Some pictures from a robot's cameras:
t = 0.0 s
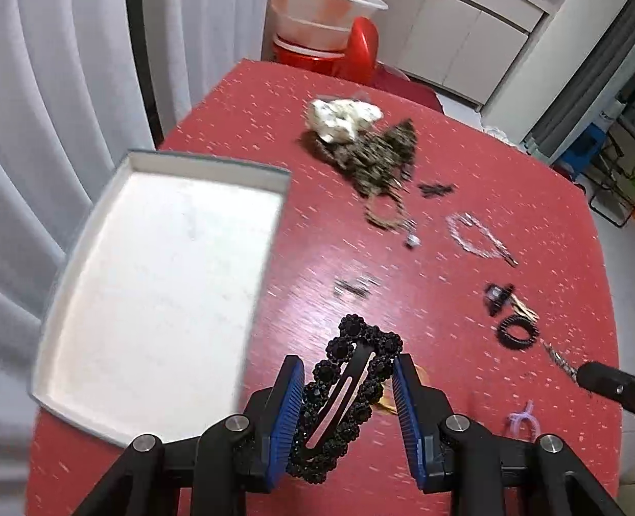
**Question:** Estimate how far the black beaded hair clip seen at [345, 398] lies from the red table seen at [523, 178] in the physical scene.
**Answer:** Roughly 545 millimetres

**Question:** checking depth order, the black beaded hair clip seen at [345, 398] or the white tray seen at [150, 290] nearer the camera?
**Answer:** The black beaded hair clip

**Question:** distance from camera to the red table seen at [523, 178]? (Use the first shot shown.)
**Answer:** Roughly 470 millimetres

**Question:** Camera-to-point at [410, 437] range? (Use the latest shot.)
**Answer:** Roughly 76 millimetres

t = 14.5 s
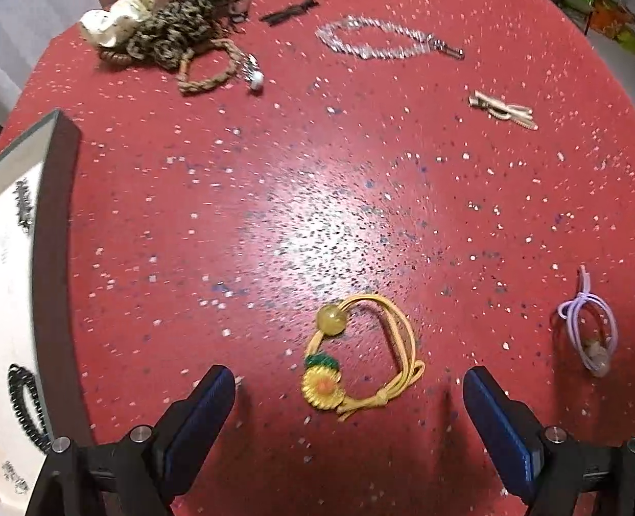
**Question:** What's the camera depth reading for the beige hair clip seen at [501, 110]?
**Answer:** Roughly 181 millimetres

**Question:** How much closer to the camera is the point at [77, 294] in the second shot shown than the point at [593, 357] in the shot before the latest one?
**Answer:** 163 millimetres

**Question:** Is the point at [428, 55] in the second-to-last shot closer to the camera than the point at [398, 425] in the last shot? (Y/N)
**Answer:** N

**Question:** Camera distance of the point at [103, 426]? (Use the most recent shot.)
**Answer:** Roughly 132 millimetres

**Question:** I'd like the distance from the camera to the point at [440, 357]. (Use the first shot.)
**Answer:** Roughly 291 millimetres

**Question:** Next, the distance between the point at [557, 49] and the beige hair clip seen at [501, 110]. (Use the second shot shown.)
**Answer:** Roughly 187 millimetres

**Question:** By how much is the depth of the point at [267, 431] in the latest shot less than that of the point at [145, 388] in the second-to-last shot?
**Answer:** 102 millimetres

